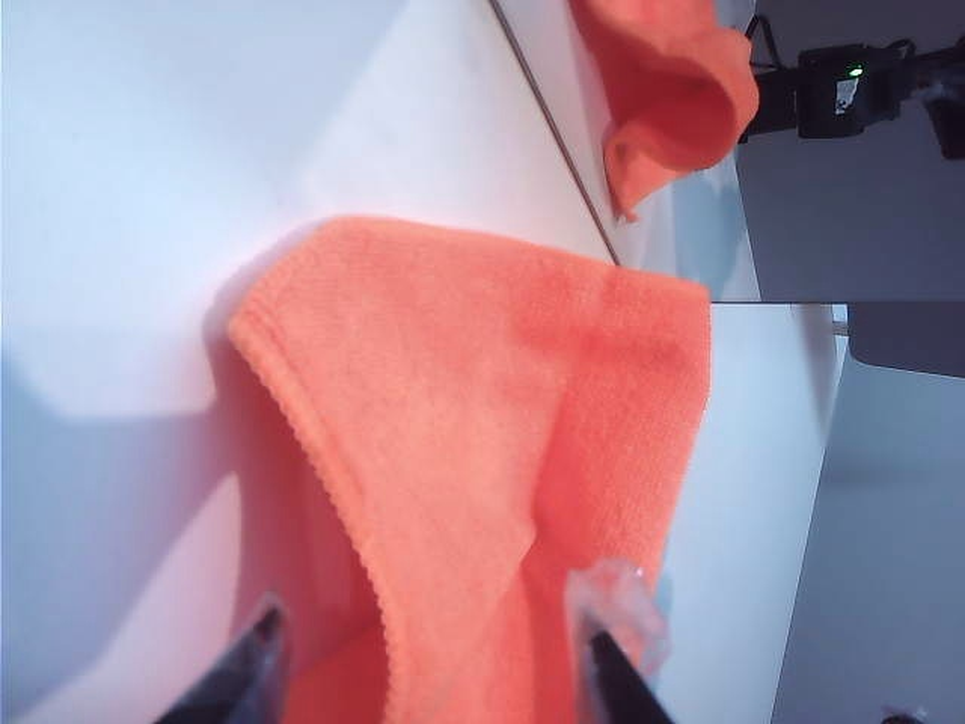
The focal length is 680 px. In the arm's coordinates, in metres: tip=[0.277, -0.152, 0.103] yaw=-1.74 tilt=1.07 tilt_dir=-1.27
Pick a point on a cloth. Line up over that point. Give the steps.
Cloth: at (674, 68)
Spot straight below the gripper: (112, 529)
Gap right in the picture ≈ 0.222 m
Gap up in the picture ≈ 0.147 m
Picture right, in the arm's axes = (cos(yaw), sin(yaw)) = (cos(-1.74), sin(-1.74)) = (-0.168, -0.986)
Picture up, in the arm's axes = (-sin(yaw), cos(yaw)) = (0.986, -0.168)
Move = gap right * picture right + gap up * picture up = 0.222 * (-0.168, -0.986) + 0.147 * (0.986, -0.168) = (0.108, -0.244) m
New position = tip + move = (0.277, -0.152) + (0.108, -0.244) = (0.385, -0.396) m
Distance to move = sqrt(0.108^2 + (-0.244)^2) = 0.267 m
Lined up to begin with (within 0.02 m)? 0.267 >= 0.02, so no
